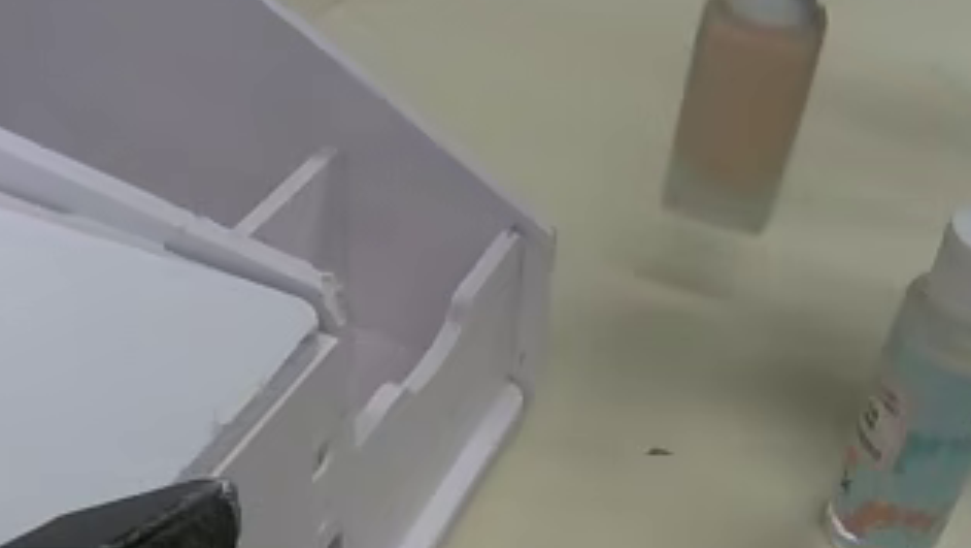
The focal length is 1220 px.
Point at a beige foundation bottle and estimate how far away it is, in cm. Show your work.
Position in the image: (759, 41)
Edges: (702, 15), (822, 45)
Span in the image = sqrt((822 - 702)^2 + (45 - 15)^2) = 124 px
Physical span: about 3.5 cm
Depth = focal length * physical span / span in the image = 1220 * 3.5 / 124 = 34.4 cm
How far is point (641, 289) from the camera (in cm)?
41.2
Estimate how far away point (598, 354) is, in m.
0.386
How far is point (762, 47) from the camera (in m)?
0.336
